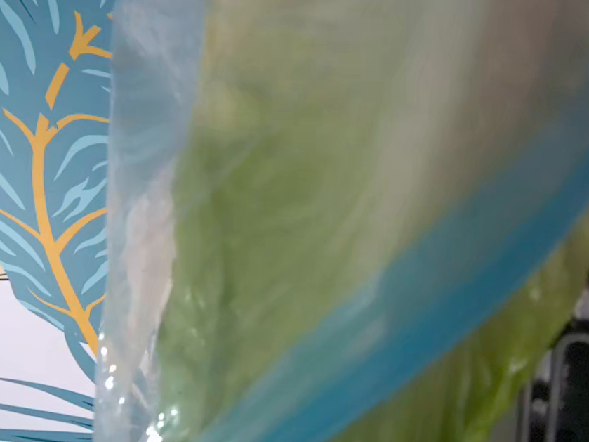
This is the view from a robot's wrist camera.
farther one between the spot at (16, 398) and the spot at (2, 130) = The spot at (16, 398).
measured depth of the spot at (38, 119) = 46.8 cm.
deeper of the spot at (86, 235) and the spot at (79, 41) = The spot at (86, 235).
range to the spot at (7, 136) = 46.4 cm.
3D dist the spot at (38, 119) to the spot at (22, 288) = 17.9 cm.
the spot at (86, 235) ↔ the spot at (79, 41) distance = 18.8 cm.
